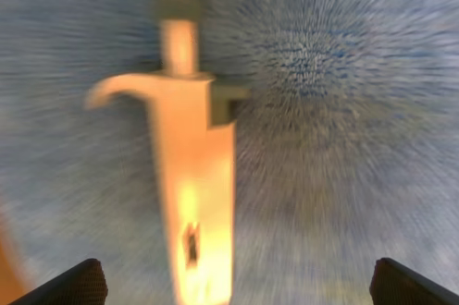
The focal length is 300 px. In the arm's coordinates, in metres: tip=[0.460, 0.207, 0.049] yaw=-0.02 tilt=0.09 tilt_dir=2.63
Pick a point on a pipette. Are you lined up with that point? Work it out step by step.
Pipette: at (192, 185)
Going straight down, the gripper lands at: (247, 197)
Error right in the image ≈ -0.020 m
Error up in the image ≈ 0.015 m
Image right, in the arm's axes = (cos(yaw), sin(yaw)) = (cos(-0.02), sin(-0.02)) = (1.000, -0.020)
Image up, in the arm's axes = (-sin(yaw), cos(yaw)) = (0.020, 1.000)
Move = error right × image right + error up × image up = -0.020 × (1.000, -0.020) + 0.015 × (0.020, 1.000) = (-0.020, 0.015) m
Target = tip + move = (0.460, 0.207) + (-0.020, 0.015) = (0.440, 0.222) m
Distance to move = √((-0.020)² + 0.015²) = 0.025 m
Lined up (within 0.02 m)? 0.025 ≥ 0.02, so no
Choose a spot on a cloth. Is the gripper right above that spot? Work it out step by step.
Cloth: at (385, 139)
Going straight down, the gripper lands at: (247, 197)
Error right in the image ≈ 0.057 m
Error up in the image ≈ 0.031 m
Image right, in the arm's axes = (cos(yaw), sin(yaw)) = (cos(-0.02), sin(-0.02)) = (1.000, -0.020)
Image up, in the arm's axes = (-sin(yaw), cos(yaw)) = (0.020, 1.000)
Move = error right × image right + error up × image up = 0.057 × (1.000, -0.020) + 0.031 × (0.020, 1.000) = (0.058, 0.030) m
Target = tip + move = (0.460, 0.207) + (0.058, 0.030) = (0.518, 0.237) m
Distance to move = √(0.058² + 0.030²) = 0.065 m
Lined up (within 0.02 m)? 0.065 ≥ 0.02, so no
